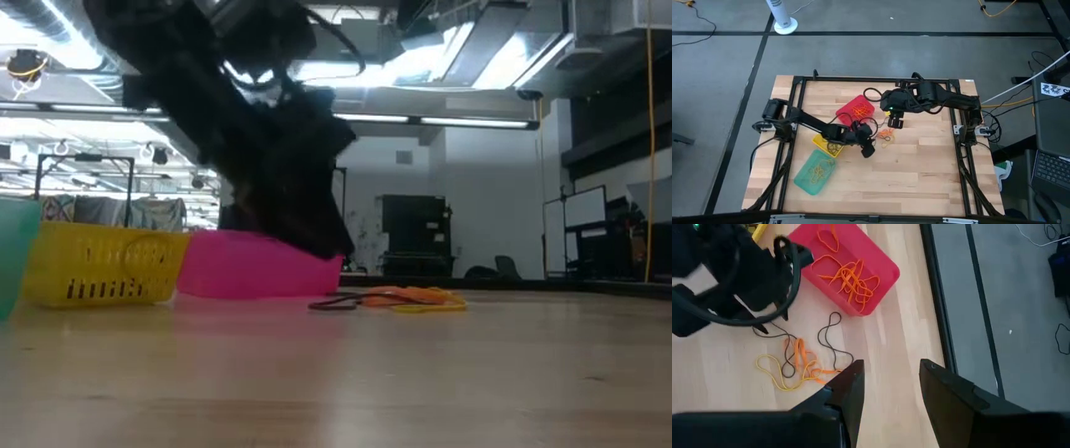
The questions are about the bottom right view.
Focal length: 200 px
Does point [740, 312] lie beyond 40 centimetres of the camera? Reply YES or NO.
NO.
Compute the norm of the vector from the red basket at [849, 267] to point [948, 350]. Use centimetres. Tell me briefly.
The segment joining the red basket at [849, 267] and point [948, 350] has a length of 30.3 centimetres.
depth from camera for the red basket at [849, 267]
Use centimetres. Tell me briefly.
Relative to the camera, the red basket at [849, 267] sits at a depth of 42.5 centimetres.
